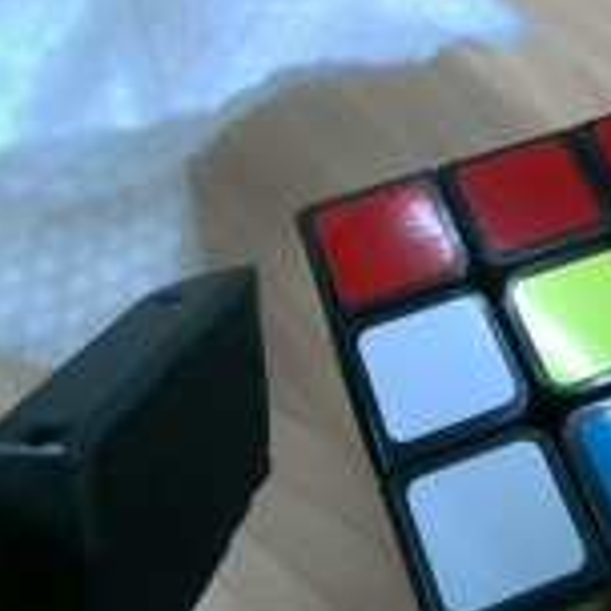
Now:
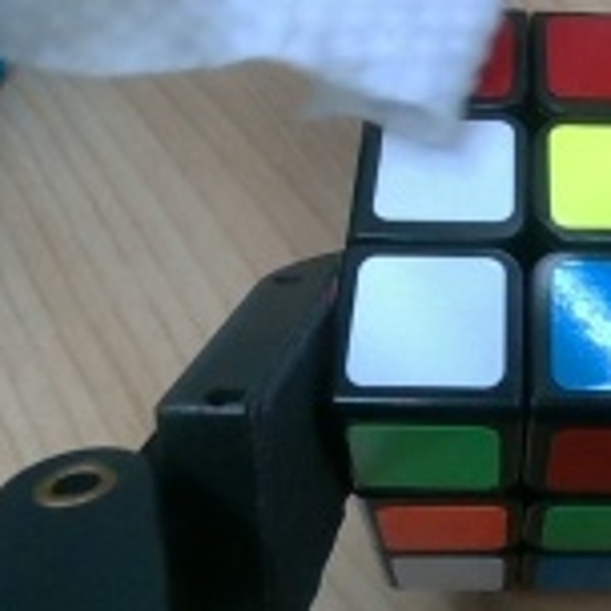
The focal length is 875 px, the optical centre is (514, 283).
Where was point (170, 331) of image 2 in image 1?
out of view
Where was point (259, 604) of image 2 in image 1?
on the gripper
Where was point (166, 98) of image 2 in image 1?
out of view
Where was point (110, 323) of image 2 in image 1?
out of view
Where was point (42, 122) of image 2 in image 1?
out of view
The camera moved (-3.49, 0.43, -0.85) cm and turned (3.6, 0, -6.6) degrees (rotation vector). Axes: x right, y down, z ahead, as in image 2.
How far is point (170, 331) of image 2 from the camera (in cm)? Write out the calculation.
Match in image 1: out of view, so can't triangulate
Estimated depth ≈ 16.7 cm
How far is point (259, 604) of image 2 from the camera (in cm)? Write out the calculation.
Match in image 1: it moves with the camera, so can't triangulate
Estimated depth ≈ 6.9 cm
